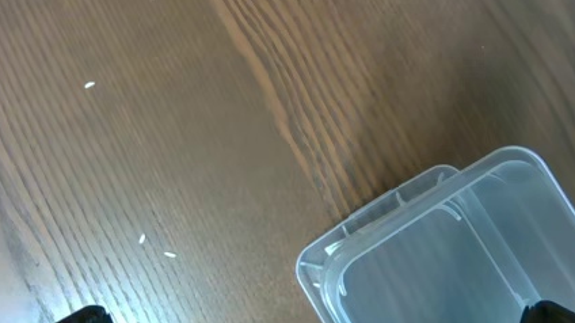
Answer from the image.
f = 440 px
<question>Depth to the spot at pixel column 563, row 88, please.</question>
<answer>It's 35 cm away.</answer>
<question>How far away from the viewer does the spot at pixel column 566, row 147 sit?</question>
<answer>About 34 cm.</answer>
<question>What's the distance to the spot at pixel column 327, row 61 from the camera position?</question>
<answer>About 34 cm.</answer>
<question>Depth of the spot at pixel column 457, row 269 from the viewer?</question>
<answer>I'd say 31 cm.</answer>
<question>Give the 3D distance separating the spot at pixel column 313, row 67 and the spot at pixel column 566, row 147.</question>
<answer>That's roughly 21 cm.</answer>
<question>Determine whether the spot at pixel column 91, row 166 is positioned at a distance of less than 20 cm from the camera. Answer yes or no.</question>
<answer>no</answer>
